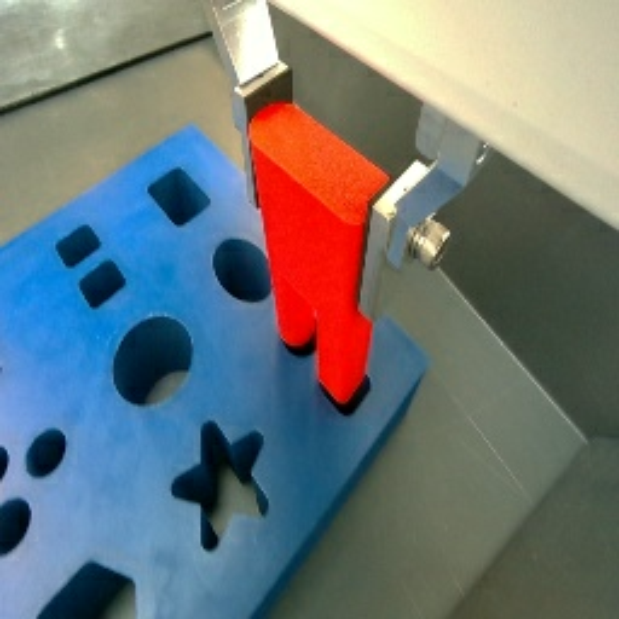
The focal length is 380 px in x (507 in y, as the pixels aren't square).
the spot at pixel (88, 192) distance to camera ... 26.5 centimeters
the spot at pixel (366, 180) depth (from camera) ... 11.5 centimeters
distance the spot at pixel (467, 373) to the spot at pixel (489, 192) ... 9.7 centimeters
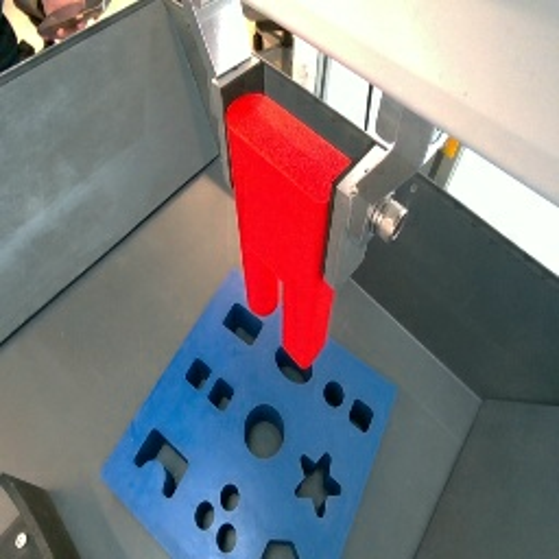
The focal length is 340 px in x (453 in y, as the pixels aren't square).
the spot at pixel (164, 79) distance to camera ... 54.7 centimeters
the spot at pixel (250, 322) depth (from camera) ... 43.7 centimeters
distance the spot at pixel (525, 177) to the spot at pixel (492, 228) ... 34.2 centimeters
